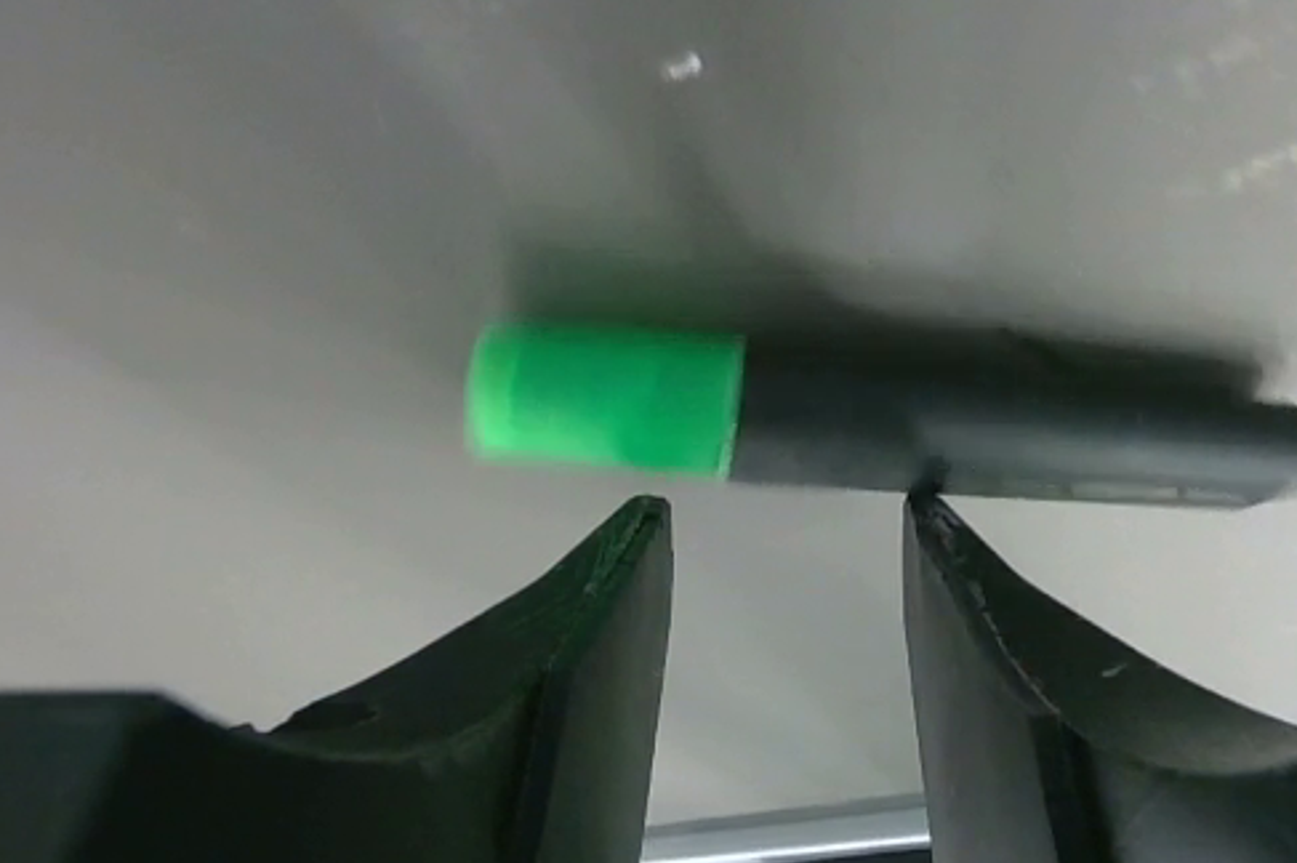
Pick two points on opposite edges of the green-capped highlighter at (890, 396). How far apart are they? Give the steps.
Actual size ≈ 2.0 cm
Endpoints: (886, 488), (893, 342)
Size in the image = √((893 - 886)² + (488 - 342)²) = 146 px
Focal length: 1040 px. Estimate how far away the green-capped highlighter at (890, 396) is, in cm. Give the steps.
Depth = focal length × actual size / size in the image = 1040 × 2.0 / 146 = 14.2 cm
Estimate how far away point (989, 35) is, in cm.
10.1
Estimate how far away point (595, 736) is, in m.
0.092
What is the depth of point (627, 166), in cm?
11.7
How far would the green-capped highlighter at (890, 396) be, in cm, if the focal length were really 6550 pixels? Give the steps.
Depth = focal length × actual size / size in the image = 6550 × 2.0 / 146 = 89.7 cm
